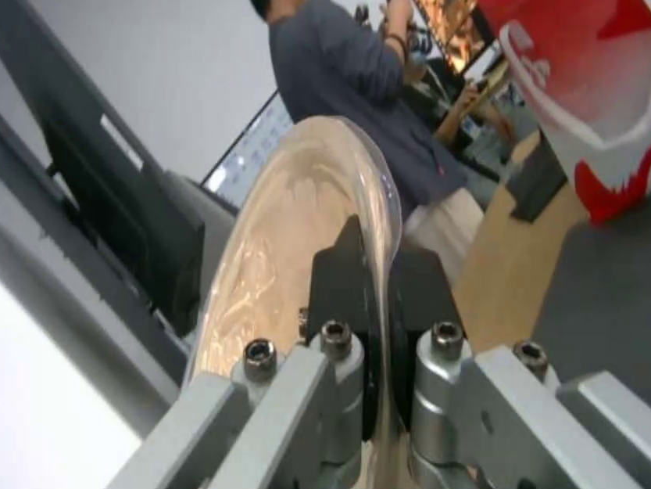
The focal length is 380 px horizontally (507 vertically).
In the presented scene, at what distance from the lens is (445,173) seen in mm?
1121

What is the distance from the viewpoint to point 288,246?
0.195 metres

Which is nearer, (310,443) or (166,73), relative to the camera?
(310,443)

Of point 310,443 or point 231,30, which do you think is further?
point 231,30

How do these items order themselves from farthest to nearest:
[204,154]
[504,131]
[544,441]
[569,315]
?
[204,154] → [504,131] → [569,315] → [544,441]

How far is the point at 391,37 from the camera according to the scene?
1113mm

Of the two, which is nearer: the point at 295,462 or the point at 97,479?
the point at 295,462

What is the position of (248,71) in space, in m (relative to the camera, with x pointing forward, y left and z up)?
(2.887, 0.590, 0.997)

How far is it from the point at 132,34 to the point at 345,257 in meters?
3.138

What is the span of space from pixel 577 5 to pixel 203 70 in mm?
2848

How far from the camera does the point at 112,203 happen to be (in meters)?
0.615

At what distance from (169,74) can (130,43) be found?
30.7 cm

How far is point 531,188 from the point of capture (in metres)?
0.693

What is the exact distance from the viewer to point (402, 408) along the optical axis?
10.4 cm

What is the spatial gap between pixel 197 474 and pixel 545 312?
510mm

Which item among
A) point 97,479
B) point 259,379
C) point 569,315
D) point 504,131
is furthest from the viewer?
point 504,131

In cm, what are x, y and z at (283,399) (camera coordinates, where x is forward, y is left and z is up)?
(7.6, 0.8, -2.3)

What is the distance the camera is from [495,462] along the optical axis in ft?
0.255

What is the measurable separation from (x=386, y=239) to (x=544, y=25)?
31.0cm

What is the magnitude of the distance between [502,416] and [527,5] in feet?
1.127

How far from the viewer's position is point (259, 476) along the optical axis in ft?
0.205

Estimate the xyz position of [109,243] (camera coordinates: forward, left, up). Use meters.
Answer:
(0.715, 0.411, 0.001)

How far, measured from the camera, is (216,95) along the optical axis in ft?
9.169
